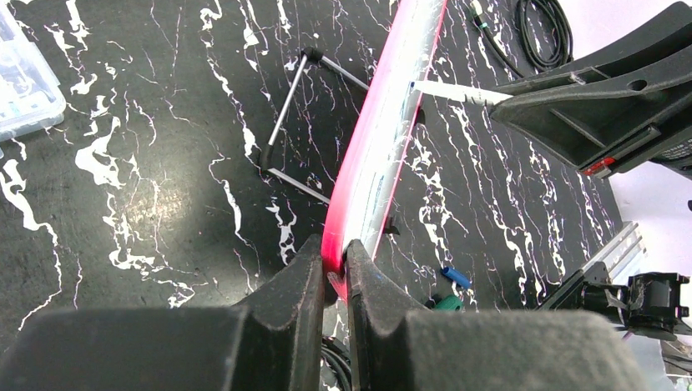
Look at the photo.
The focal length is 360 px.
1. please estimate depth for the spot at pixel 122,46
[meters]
0.299 m
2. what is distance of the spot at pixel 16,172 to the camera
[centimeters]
24.9 cm
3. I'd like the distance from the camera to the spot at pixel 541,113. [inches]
9.5 in
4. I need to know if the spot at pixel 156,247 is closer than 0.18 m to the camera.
no
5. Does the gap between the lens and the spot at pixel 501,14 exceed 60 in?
no
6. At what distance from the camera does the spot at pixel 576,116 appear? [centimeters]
24.2 cm
